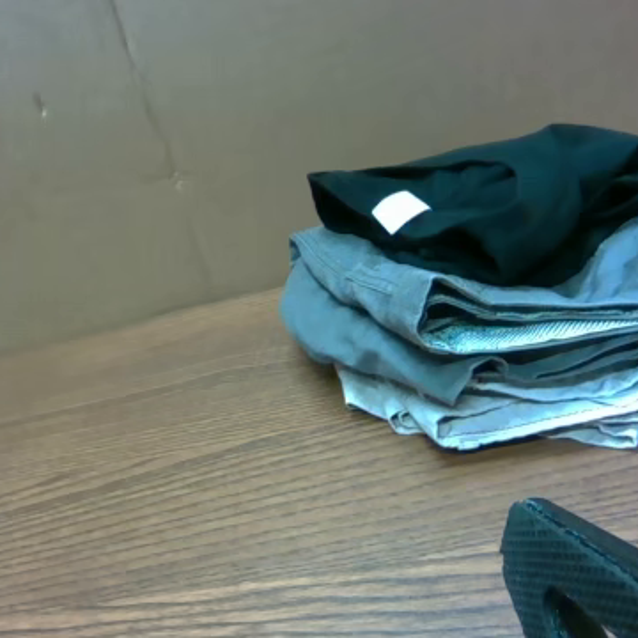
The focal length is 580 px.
Find the depth of the small white tag. Use cm. Answer in JSON.
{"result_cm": 42.1}
How far is the black garment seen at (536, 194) from my fingertips? Use cm. Answer in JSON.
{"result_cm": 33.7}
So is the small white tag left of the fingers, or right of them? Answer in JSON.
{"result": "right"}
